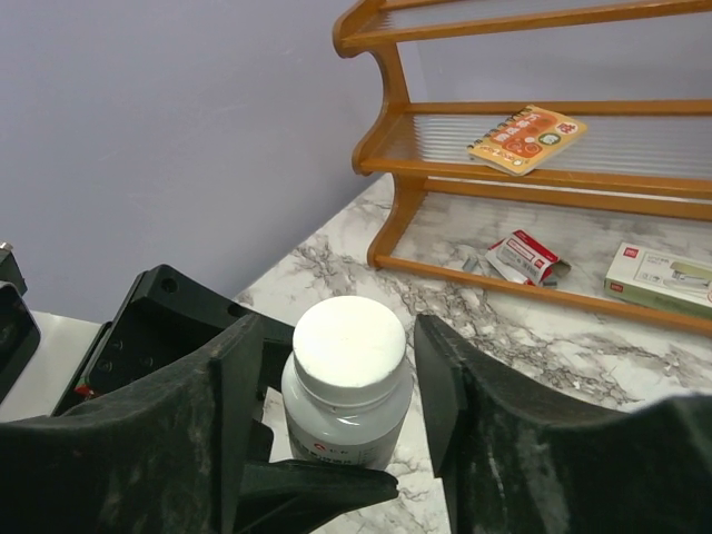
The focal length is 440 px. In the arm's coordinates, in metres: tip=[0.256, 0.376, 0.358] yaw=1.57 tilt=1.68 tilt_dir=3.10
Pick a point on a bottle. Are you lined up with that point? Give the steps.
Bottle: at (347, 377)
Spot straight below the gripper: (339, 326)
Offset right in the image ≈ 0.001 m
Offset up in the image ≈ -0.019 m
Image right, in the arm's axes = (cos(yaw), sin(yaw)) = (cos(1.57), sin(1.57)) = (0.001, 1.000)
Image up, in the arm's axes = (-sin(yaw), cos(yaw)) = (-1.000, 0.001)
Move = offset right · image right + offset up · image up = 0.001 · (0.001, 1.000) + (-0.019) · (-1.000, 0.001) = (0.019, 0.001) m
Goal = tip + move = (0.256, 0.376) + (0.019, 0.001) = (0.275, 0.377) m
Length of the move = √(0.019² + 0.001²) = 0.019 m
Lined up (within 0.02 m)? 0.019 < 0.02, so yes
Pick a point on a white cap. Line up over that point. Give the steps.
White cap: at (349, 339)
Spot straight below the gripper: (339, 326)
Offset right in the image ≈ 0.003 m
Offset up in the image ≈ -0.006 m
Image right, in the arm's axes = (cos(yaw), sin(yaw)) = (cos(1.57), sin(1.57)) = (0.001, 1.000)
Image up, in the arm's axes = (-sin(yaw), cos(yaw)) = (-1.000, 0.001)
Move = offset right · image right + offset up · image up = 0.003 · (0.001, 1.000) + (-0.006) · (-1.000, 0.001) = (0.006, 0.003) m
Goal = tip + move = (0.256, 0.376) + (0.006, 0.003) = (0.262, 0.379) m
Length of the move = √(0.006² + 0.003²) = 0.007 m
Already lined up (within 0.02 m)? 0.007 < 0.02, so yes
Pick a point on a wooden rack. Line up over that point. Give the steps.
Wooden rack: at (416, 141)
Spot straight below the gripper: (339, 326)
Offset right in the image ≈ 0.041 m
Offset up in the image ≈ 0.409 m
Image right, in the arm's axes = (cos(yaw), sin(yaw)) = (cos(1.57), sin(1.57)) = (0.001, 1.000)
Image up, in the arm's axes = (-sin(yaw), cos(yaw)) = (-1.000, 0.001)
Move = offset right · image right + offset up · image up = 0.041 · (0.001, 1.000) + 0.409 · (-1.000, 0.001) = (-0.409, 0.041) m
Goal = tip + move = (0.256, 0.376) + (-0.409, 0.041) = (-0.153, 0.417) m
Length of the move = √((-0.409)² + 0.041²) = 0.411 m
Already lined up (within 0.02 m)? 0.411 ≥ 0.02, so no
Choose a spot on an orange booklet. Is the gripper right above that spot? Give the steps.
Orange booklet: at (535, 134)
Spot straight below the gripper: (339, 326)
Offset right in the image ≈ 0.164 m
Offset up in the image ≈ 0.334 m
Image right, in the arm's axes = (cos(yaw), sin(yaw)) = (cos(1.57), sin(1.57)) = (0.001, 1.000)
Image up, in the arm's axes = (-sin(yaw), cos(yaw)) = (-1.000, 0.001)
Move = offset right · image right + offset up · image up = 0.164 · (0.001, 1.000) + 0.334 · (-1.000, 0.001) = (-0.334, 0.164) m
Goal = tip + move = (0.256, 0.376) + (-0.334, 0.164) = (-0.078, 0.540) m
Length of the move = √((-0.334)² + 0.164²) = 0.372 m
Lined up (within 0.02 m)? 0.372 ≥ 0.02, so no
